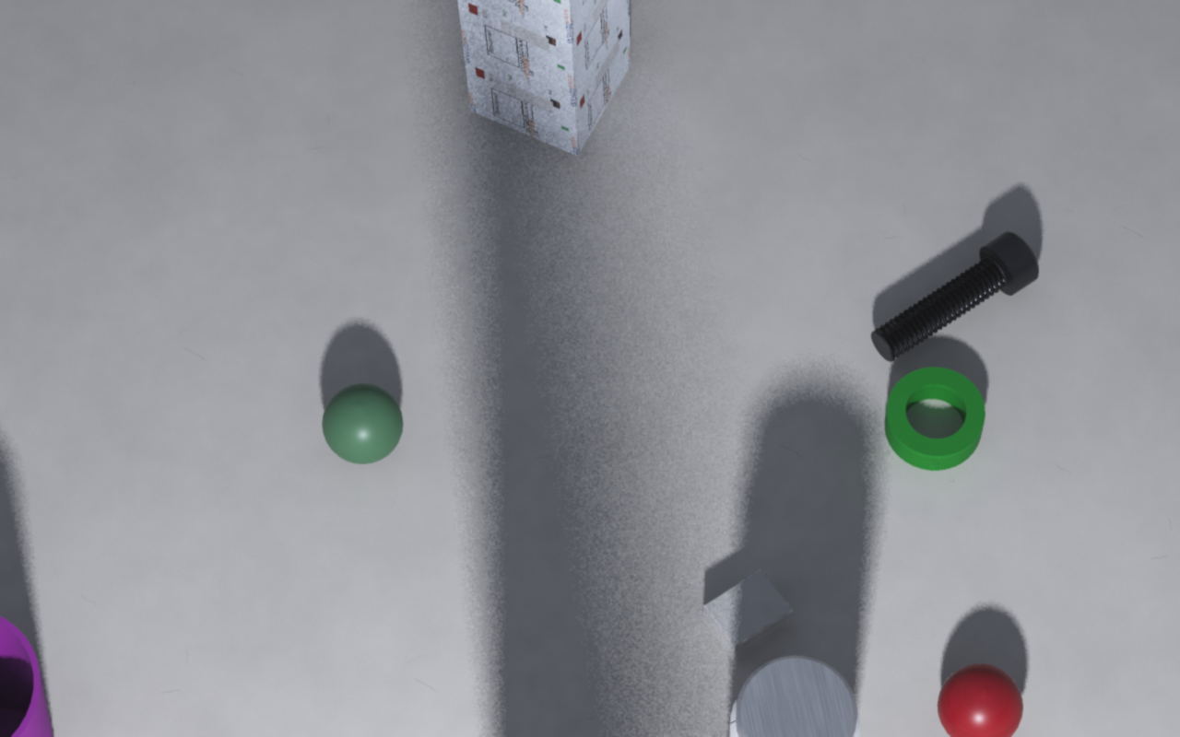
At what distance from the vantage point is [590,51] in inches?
61.89

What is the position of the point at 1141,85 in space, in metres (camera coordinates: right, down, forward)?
(0.311, -0.160, 1.650)

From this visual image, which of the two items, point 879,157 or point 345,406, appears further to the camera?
point 879,157

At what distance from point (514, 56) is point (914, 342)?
0.263m

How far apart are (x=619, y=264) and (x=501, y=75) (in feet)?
0.402

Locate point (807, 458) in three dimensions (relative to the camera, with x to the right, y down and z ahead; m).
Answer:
(0.115, 0.048, 1.555)

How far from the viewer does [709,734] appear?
148.9 cm

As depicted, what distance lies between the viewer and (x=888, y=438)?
155.6cm

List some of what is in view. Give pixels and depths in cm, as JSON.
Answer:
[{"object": "bolt", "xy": [960, 295], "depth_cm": 156.9}]

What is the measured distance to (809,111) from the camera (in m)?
1.648

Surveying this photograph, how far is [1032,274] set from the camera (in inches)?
62.05

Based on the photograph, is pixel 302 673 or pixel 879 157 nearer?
pixel 302 673

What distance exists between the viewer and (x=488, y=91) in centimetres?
162.3

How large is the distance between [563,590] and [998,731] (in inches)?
9.35

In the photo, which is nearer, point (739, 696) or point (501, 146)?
point (739, 696)

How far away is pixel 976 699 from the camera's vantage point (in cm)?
145.0

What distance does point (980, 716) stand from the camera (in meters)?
1.449

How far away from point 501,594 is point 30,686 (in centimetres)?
24.6
